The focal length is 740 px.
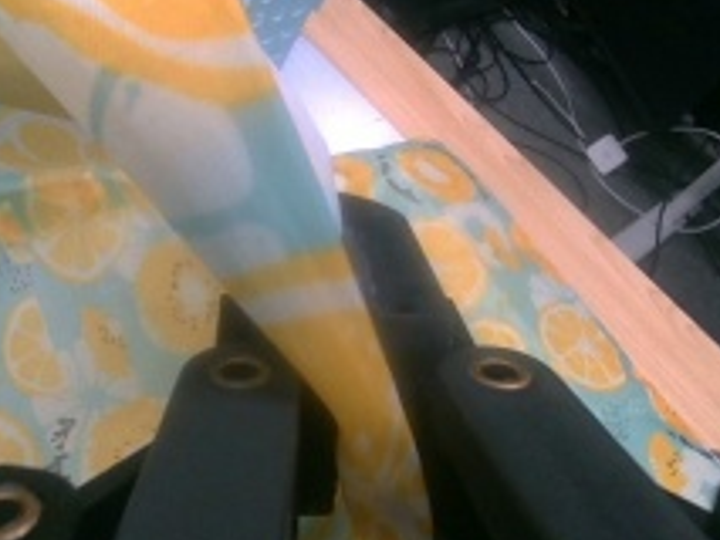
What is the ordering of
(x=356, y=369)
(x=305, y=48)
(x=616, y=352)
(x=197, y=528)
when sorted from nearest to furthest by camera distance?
(x=197, y=528) < (x=356, y=369) < (x=616, y=352) < (x=305, y=48)

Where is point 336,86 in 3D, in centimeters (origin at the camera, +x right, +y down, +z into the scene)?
(-1.5, -11.0, 43.4)

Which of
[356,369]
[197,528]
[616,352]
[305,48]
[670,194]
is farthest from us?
[670,194]

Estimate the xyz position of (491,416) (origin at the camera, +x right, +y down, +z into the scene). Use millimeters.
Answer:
(12, 13, 70)

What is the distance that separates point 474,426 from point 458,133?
1.423 feet

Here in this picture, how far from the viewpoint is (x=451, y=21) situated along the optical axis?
172.1cm

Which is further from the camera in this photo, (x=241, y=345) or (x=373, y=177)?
(x=373, y=177)

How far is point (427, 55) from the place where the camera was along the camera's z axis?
1.715 meters

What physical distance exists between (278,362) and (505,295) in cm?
29.4

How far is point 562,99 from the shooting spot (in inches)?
71.96

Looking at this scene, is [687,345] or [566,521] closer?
[566,521]

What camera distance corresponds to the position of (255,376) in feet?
0.254

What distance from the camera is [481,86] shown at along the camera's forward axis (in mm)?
1730

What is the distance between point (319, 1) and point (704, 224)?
1.426 meters

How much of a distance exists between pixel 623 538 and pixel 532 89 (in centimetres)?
184.7

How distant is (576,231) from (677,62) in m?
1.355

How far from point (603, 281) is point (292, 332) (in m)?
0.410

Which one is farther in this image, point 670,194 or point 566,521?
point 670,194

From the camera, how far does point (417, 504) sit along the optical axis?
0.077 metres

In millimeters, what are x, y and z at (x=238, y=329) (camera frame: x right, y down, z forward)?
(-14, 7, 85)

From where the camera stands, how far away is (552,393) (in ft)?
0.242

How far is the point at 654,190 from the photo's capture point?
5.579 ft

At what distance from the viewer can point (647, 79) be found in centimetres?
171.6
